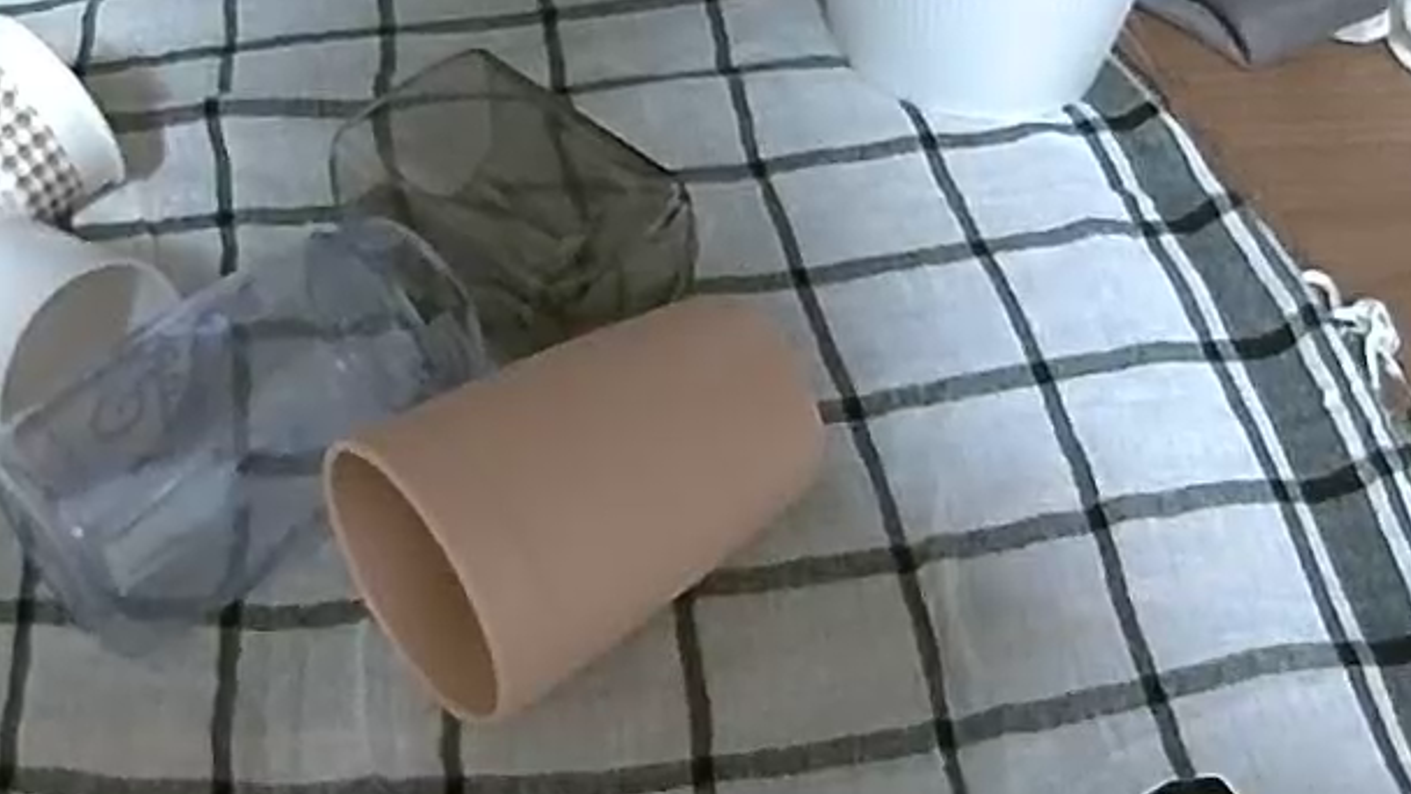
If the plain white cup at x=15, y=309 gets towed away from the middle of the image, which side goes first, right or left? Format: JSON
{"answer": "left"}

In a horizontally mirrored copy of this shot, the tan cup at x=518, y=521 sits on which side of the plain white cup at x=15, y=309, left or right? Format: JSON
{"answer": "left"}

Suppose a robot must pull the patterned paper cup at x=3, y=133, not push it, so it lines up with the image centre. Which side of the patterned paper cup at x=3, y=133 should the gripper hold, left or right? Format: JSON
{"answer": "right"}

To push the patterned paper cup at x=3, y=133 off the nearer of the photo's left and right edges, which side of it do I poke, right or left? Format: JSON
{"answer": "right"}

